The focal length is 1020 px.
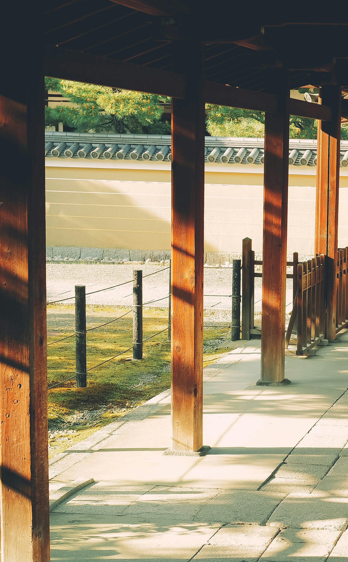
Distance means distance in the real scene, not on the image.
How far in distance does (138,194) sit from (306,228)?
3422 mm

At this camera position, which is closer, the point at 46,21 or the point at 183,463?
the point at 46,21

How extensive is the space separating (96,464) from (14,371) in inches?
85.4

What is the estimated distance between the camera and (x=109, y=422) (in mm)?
7800

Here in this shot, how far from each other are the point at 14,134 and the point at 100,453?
2.95m

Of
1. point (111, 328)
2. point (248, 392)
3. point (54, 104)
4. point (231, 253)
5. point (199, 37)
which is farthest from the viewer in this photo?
point (54, 104)

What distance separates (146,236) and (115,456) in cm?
1390

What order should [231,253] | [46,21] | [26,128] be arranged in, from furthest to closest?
1. [231,253]
2. [46,21]
3. [26,128]

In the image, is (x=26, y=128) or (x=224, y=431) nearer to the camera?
(x=26, y=128)

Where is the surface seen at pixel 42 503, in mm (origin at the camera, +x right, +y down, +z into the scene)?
(-560, 956, 4494)

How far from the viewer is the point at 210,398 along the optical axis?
321 inches

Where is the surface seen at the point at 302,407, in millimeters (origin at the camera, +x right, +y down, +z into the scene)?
(986, 966, 7767)

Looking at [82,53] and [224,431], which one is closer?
[82,53]

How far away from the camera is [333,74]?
985 centimetres

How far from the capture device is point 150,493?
5.82 m

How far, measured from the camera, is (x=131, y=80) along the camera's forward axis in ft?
18.2

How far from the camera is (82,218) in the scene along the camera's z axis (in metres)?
20.6

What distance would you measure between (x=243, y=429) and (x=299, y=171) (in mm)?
13459

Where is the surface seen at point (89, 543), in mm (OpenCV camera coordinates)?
(-404, 1269, 5064)

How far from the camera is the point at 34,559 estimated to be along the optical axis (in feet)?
14.8

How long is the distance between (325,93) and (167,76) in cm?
486

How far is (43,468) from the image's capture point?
14.8 feet

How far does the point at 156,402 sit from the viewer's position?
319 inches
